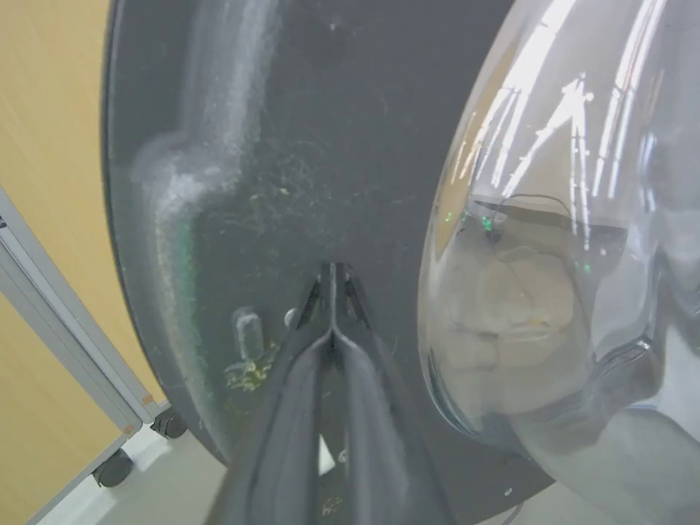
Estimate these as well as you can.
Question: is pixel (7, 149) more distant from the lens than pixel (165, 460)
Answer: no

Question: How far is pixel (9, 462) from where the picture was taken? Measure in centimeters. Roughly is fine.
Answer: about 51 cm

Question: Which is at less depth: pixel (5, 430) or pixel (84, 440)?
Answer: pixel (5, 430)

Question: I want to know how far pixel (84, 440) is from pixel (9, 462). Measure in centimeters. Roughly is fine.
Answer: about 10 cm

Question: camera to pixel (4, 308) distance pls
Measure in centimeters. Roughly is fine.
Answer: about 45 cm

